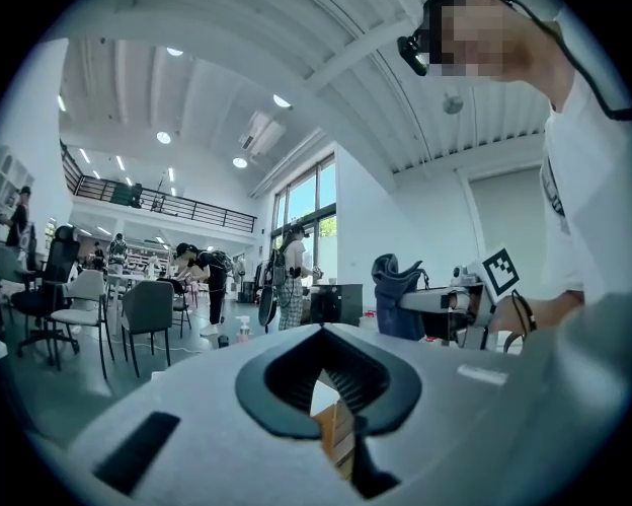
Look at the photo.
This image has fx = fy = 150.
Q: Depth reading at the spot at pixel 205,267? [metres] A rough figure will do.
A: Somewhere near 1.9 m.
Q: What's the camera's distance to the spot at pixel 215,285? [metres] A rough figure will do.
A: 2.0 m, roughly.
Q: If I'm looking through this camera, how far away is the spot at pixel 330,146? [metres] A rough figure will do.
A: Approximately 3.7 m.
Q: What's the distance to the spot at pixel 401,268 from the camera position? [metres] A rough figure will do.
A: About 2.1 m from the camera.
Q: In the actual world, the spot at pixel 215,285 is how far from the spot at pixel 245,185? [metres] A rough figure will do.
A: approx 5.6 m
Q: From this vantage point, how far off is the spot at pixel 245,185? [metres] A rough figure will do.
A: It's roughly 6.1 m from the lens.
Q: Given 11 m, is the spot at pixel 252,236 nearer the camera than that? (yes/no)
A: Yes.
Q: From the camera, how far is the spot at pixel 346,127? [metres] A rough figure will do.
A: Roughly 1.3 m.
